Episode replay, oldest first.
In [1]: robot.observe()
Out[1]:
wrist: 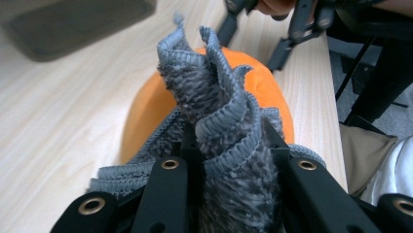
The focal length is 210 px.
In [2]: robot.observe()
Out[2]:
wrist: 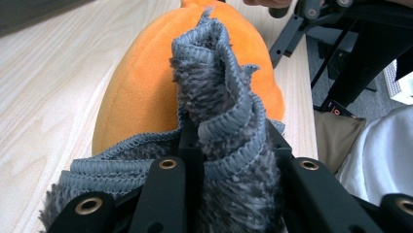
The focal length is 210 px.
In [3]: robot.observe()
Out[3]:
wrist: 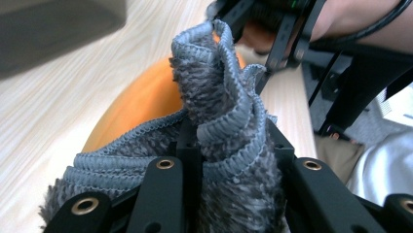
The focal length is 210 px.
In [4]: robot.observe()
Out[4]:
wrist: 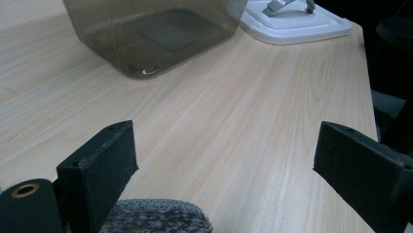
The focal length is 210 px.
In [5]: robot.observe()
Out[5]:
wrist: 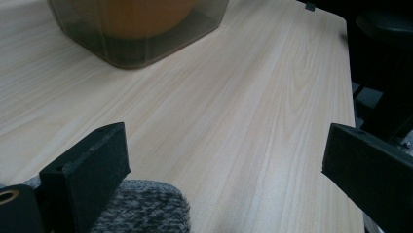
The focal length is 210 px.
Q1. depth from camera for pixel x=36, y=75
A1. 19 cm

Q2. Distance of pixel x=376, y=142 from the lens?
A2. 7 cm

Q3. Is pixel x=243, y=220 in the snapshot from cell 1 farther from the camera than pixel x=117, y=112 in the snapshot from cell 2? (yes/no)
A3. no

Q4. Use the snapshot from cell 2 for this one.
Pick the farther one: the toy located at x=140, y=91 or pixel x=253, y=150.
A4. the toy located at x=140, y=91

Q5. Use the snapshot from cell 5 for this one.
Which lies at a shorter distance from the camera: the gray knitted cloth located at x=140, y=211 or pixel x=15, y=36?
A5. the gray knitted cloth located at x=140, y=211

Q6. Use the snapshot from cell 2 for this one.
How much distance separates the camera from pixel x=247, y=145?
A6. 7 cm

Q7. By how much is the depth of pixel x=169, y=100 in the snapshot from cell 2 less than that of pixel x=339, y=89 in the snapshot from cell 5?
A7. 16 cm

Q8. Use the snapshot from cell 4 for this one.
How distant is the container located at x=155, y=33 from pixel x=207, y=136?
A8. 10 cm

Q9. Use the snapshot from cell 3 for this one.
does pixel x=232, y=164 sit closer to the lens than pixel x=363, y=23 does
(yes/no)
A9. yes

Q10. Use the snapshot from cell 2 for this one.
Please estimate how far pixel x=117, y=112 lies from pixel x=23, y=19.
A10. 24 cm

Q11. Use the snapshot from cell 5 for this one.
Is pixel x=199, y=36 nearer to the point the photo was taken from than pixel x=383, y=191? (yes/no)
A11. no

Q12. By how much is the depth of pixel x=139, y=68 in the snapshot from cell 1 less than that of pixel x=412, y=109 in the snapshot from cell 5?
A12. 14 cm

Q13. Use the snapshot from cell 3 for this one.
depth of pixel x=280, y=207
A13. 7 cm

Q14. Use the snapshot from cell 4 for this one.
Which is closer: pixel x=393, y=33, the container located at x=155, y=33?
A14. the container located at x=155, y=33

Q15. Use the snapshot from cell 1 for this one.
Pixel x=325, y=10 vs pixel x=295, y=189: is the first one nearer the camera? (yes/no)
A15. no

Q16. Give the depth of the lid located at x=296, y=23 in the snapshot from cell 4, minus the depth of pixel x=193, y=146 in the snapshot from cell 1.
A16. 28 cm

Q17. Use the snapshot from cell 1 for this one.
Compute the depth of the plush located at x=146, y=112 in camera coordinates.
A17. 14 cm

